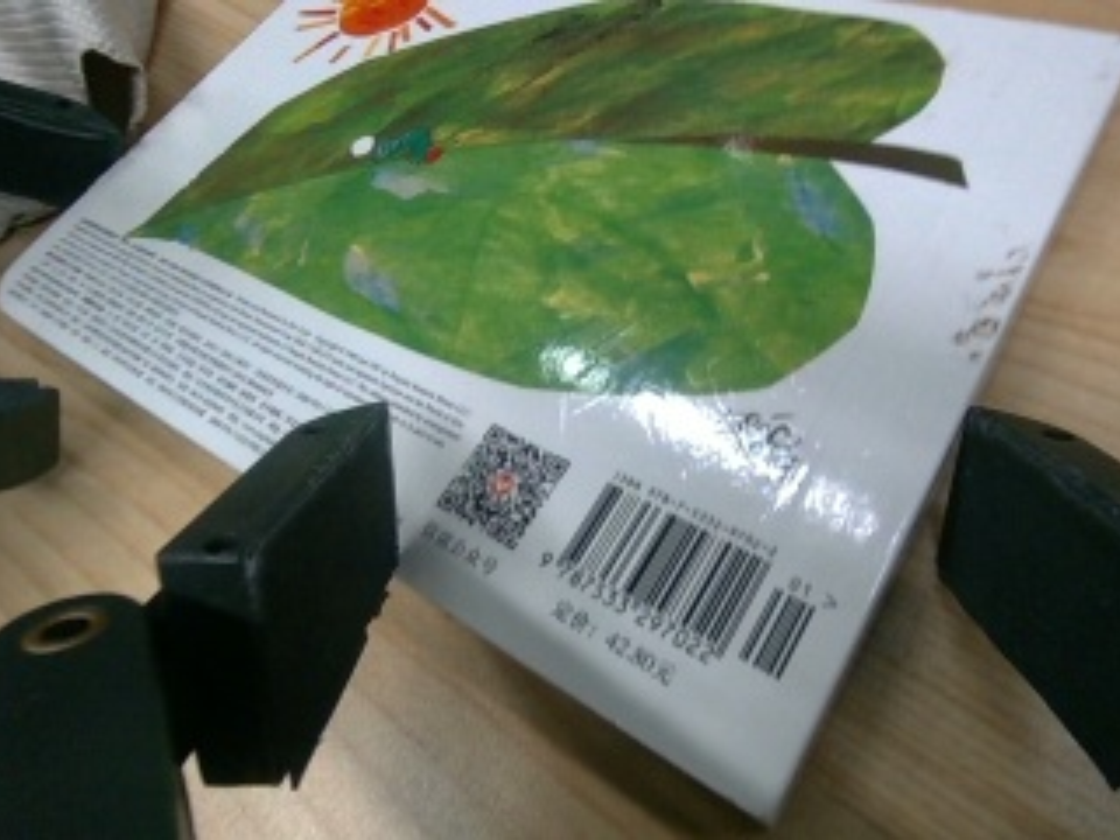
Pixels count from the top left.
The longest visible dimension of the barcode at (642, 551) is 2.1 centimeters.
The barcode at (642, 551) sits 8.7 centimeters from the camera.
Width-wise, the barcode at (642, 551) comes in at 1.1 centimeters.
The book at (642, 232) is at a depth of 10.9 centimeters.
